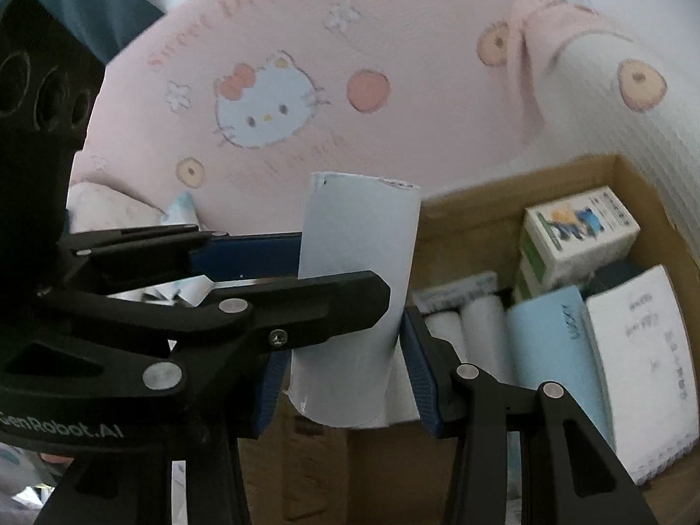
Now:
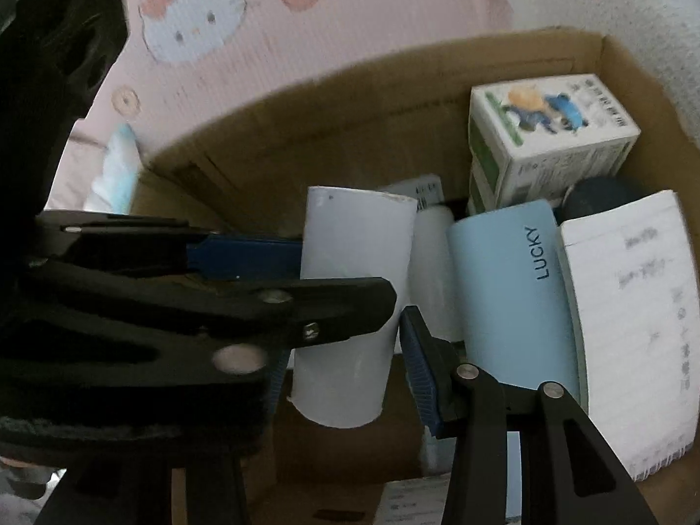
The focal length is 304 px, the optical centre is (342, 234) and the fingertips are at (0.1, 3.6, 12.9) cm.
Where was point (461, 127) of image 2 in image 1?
[515, 236]
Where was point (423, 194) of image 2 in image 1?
[482, 286]
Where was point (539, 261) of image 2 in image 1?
[571, 327]
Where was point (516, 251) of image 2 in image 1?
[555, 323]
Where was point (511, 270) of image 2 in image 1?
[552, 337]
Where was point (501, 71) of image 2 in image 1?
[546, 193]
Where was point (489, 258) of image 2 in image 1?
[538, 328]
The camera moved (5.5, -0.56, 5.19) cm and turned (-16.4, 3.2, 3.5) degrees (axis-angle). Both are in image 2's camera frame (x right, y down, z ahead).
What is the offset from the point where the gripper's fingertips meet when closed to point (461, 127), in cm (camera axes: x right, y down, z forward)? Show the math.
Same point in image 1: (515, 236)
Lens distortion: too large to triangulate
Depth by eye ≈ 17.0 cm
Right of the camera ≈ 7.4 cm
Down from the camera ≈ -6.6 cm
From the fingertips = (right, down, depth) − fingertips = (7.4, -6.6, 17.0) − (0.1, 3.6, 12.9) = (7.3, -10.2, 4.1) cm
Between the fingers? no
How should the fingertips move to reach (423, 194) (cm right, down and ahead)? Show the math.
Same point in image 1: (482, 286)
Lens distortion: too large to triangulate
Depth by eye ≈ 22.2 cm
Right of the camera ≈ 6.1 cm
Down from the camera ≈ -3.0 cm
From the fingertips = (right, down, depth) − fingertips = (6.1, -3.0, 22.2) − (0.1, 3.6, 12.9) = (6.0, -6.6, 9.3) cm
Between the fingers? no
